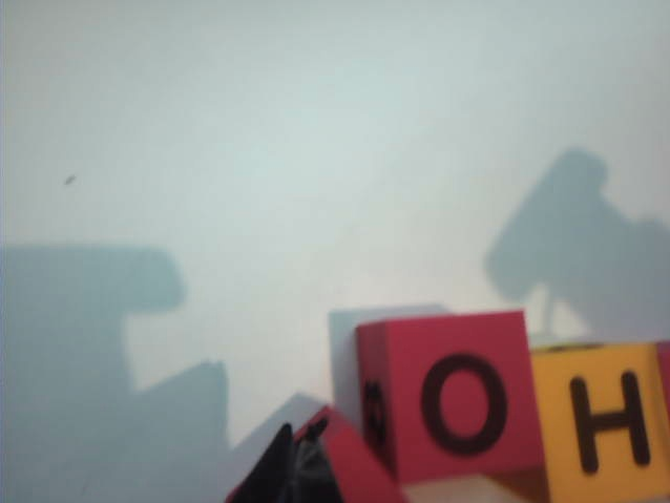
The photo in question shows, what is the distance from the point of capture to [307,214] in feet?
0.70

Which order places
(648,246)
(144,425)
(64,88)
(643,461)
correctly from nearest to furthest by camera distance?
(643,461) → (144,425) → (64,88) → (648,246)

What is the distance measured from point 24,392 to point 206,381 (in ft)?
0.22

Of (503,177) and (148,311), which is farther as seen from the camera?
(503,177)

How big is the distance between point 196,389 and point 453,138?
0.16 meters

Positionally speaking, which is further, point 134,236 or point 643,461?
point 134,236

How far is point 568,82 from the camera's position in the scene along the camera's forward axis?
0.25 m

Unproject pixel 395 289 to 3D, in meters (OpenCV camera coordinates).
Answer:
(0.027, 0.017, 0.212)

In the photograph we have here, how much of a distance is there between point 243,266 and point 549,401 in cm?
12.8

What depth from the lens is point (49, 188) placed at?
198mm

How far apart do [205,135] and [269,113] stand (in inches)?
1.20

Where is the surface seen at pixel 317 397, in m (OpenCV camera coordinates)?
(-0.007, 0.061, 0.198)

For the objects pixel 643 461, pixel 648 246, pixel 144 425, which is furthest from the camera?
pixel 648 246

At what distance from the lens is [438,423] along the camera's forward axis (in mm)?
154

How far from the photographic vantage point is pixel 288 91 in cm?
22.2

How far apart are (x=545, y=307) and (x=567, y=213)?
4.8cm

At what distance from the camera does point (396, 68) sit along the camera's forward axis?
23.3cm

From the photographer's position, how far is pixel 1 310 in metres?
0.19

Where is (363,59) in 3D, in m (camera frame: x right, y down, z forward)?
(0.014, -0.093, 0.231)

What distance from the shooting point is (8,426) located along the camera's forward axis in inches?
7.07

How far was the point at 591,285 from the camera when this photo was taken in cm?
22.6
